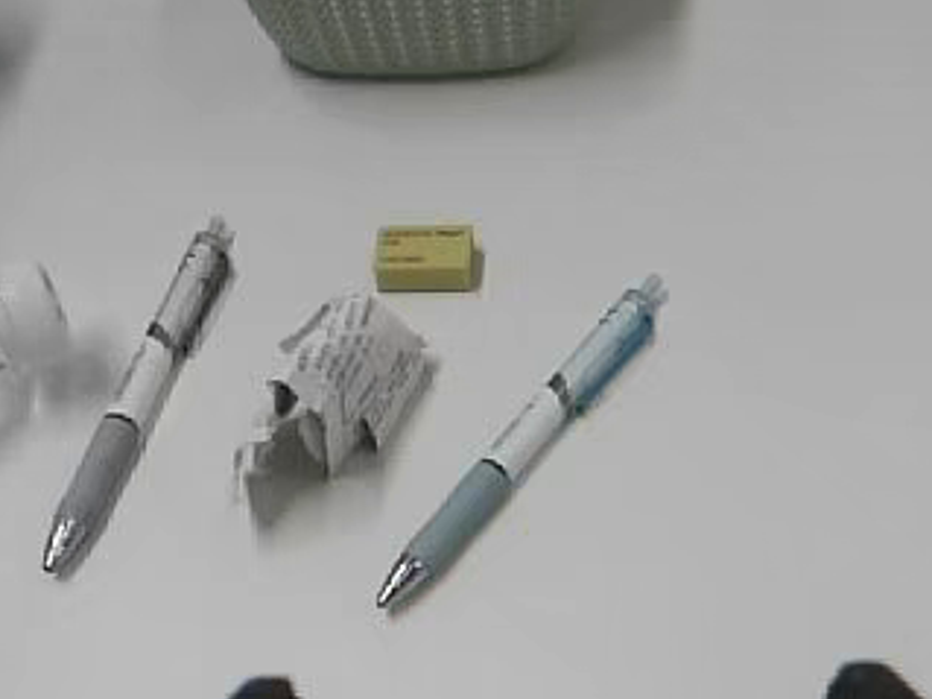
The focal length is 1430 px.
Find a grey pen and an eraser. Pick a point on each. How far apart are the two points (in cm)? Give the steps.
Grey pen: at (176, 329), depth ≈ 45.9 cm
Eraser: at (436, 255), depth ≈ 46.9 cm
Gap in the image plane ≈ 8.6 cm
Depth gap = 46.9 - 45.9 = 1.0 cm
Distance = √(gap in the image plane² + depth gap²) = √(8.6² + 1.0²) = 8.7 cm
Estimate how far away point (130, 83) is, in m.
0.549
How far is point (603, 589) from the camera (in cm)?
39.7
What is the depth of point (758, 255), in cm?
47.3
